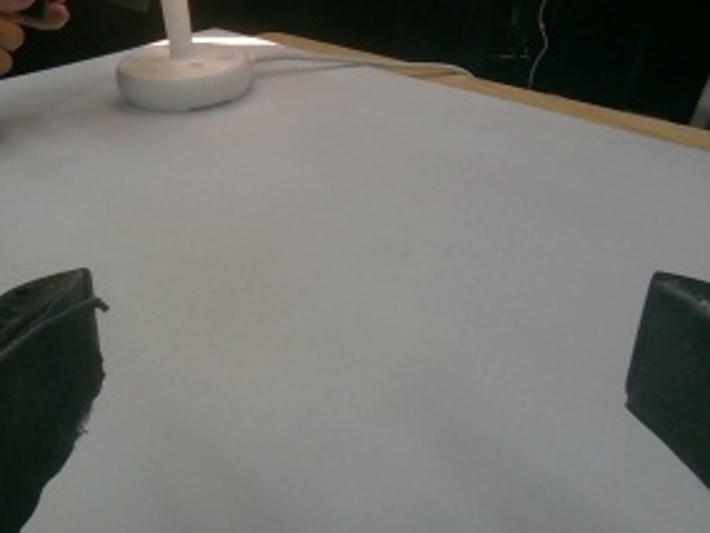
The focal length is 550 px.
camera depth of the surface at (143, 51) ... 48 cm
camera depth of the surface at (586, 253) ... 29 cm
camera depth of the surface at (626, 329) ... 25 cm
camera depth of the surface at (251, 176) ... 35 cm
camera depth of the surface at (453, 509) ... 17 cm
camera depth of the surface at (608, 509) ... 18 cm
